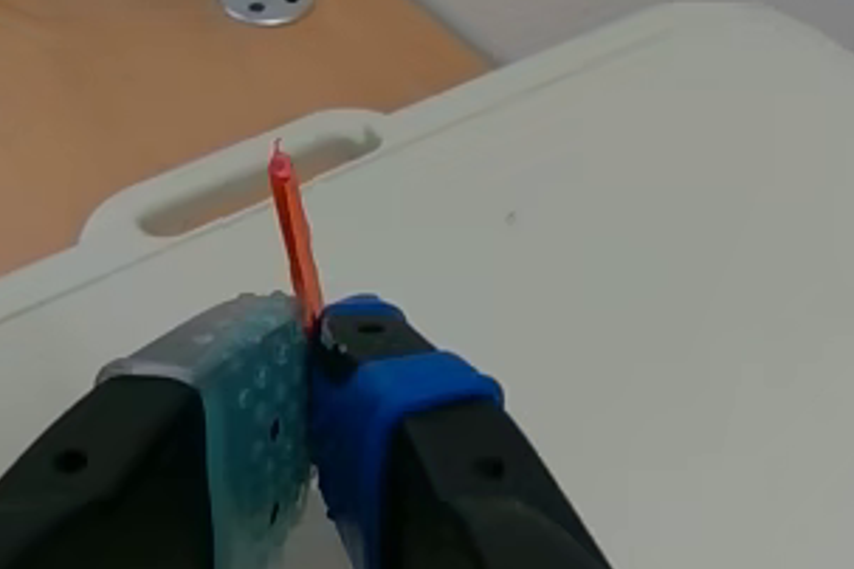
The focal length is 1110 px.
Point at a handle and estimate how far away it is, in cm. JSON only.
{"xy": [207, 192], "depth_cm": 42.7}
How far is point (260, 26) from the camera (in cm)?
84.4
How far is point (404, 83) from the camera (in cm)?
81.5
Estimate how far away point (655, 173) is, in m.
0.45
